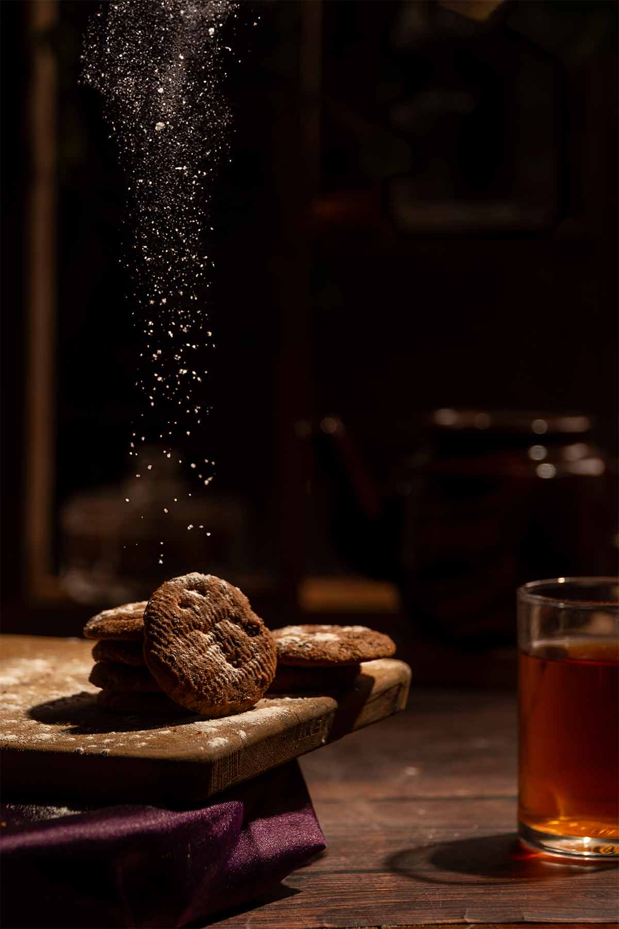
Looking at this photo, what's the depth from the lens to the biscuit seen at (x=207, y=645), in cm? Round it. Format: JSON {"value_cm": 86}
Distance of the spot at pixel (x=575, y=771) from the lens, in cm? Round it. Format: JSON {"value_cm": 91}
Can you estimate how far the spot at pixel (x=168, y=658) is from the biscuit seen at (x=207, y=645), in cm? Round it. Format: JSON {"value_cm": 3}
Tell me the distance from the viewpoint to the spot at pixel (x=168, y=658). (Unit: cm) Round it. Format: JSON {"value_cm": 84}
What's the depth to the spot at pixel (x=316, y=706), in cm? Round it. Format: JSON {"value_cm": 87}
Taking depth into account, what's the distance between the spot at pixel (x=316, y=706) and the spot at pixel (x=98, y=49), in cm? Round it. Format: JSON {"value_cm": 34}
